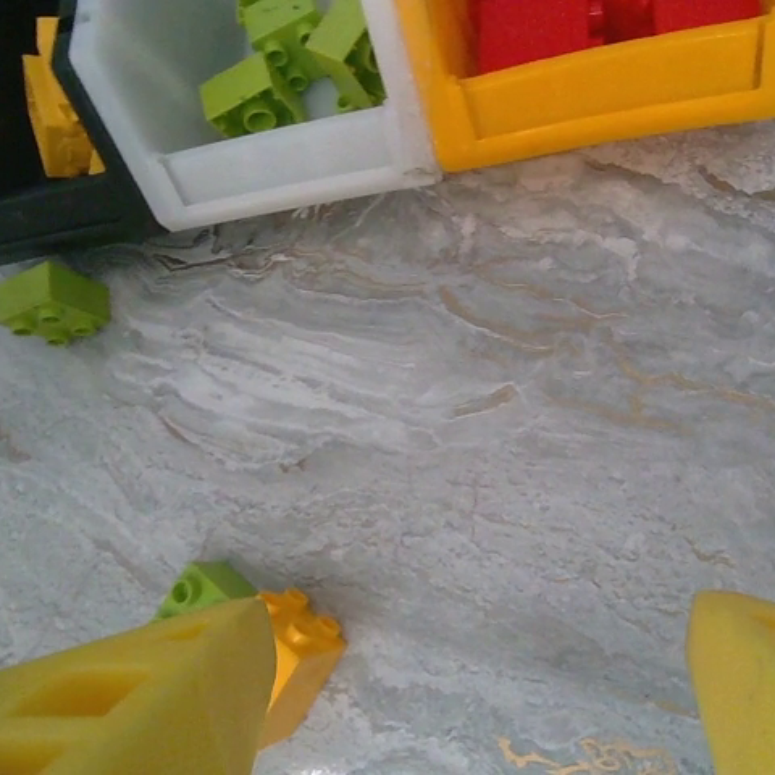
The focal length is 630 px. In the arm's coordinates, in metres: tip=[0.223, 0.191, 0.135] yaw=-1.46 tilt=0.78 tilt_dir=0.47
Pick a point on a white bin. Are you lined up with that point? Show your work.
White bin: at (142, 55)
Going straight down, the gripper lands at: (601, 594)
Offset right in the picture: about -0.151 m
Offset up in the picture: about 0.200 m
Picture right, in the arm's axes = (cos(yaw), sin(yaw)) = (cos(-1.46), sin(-1.46)) = (0.111, -0.994)
Picture up, in the arm's axes = (-sin(yaw), cos(yaw)) = (0.994, 0.111)
Move = offset right * picture right + offset up * picture up = -0.151 * (0.111, -0.994) + 0.200 * (0.994, 0.111) = (0.182, 0.172) m
Target = tip + move = (0.223, 0.191) + (0.182, 0.172) = (0.405, 0.363) m
Length of the move = sqrt(0.182^2 + 0.172^2) = 0.250 m
Lined up (within 0.02 m)? 0.250 >= 0.02, so no
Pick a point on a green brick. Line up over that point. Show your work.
Green brick: at (54, 302)
Going straight down, the gripper lands at: (601, 594)
Offset right in the picture: about -0.218 m
Offset up in the picture: about 0.120 m
Picture right, in the arm's axes = (cos(yaw), sin(yaw)) = (cos(-1.46), sin(-1.46)) = (0.111, -0.994)
Picture up, in the arm's axes = (-sin(yaw), cos(yaw)) = (0.994, 0.111)
Move = offset right * picture right + offset up * picture up = -0.218 * (0.111, -0.994) + 0.120 * (0.994, 0.111) = (0.095, 0.230) m
Target = tip + move = (0.223, 0.191) + (0.095, 0.230) = (0.318, 0.421) m
Length of the move = sqrt(0.095^2 + 0.230^2) = 0.249 m
Lined up already (within 0.02 m)? 0.249 >= 0.02, so no
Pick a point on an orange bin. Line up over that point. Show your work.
Orange bin: at (738, 71)
Going straight down, the gripper lands at: (601, 594)
Offset right in the picture: about 0.058 m
Offset up in the picture: about 0.151 m
Picture right, in the arm's axes = (cos(yaw), sin(yaw)) = (cos(-1.46), sin(-1.46)) = (0.111, -0.994)
Picture up, in the arm's axes = (-sin(yaw), cos(yaw)) = (0.994, 0.111)
Move = offset right * picture right + offset up * picture up = 0.058 * (0.111, -0.994) + 0.151 * (0.994, 0.111) = (0.157, -0.041) m
Target = tip + move = (0.223, 0.191) + (0.157, -0.041) = (0.380, 0.150) m
Length of the move = sqrt(0.157^2 + (-0.041)^2) = 0.162 m
Lined up already (within 0.02 m)? 0.162 >= 0.02, so no
